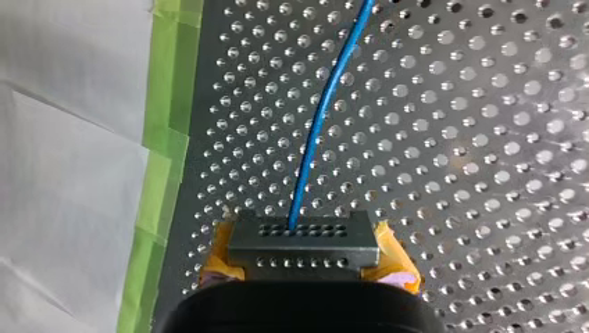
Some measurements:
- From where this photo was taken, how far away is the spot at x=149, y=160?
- approximately 397 mm
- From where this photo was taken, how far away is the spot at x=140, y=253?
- approximately 423 mm
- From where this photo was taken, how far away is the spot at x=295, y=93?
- approximately 330 mm
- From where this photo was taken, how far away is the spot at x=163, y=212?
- approximately 401 mm
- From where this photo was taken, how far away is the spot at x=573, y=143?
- approximately 263 mm
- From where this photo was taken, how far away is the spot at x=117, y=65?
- approximately 394 mm
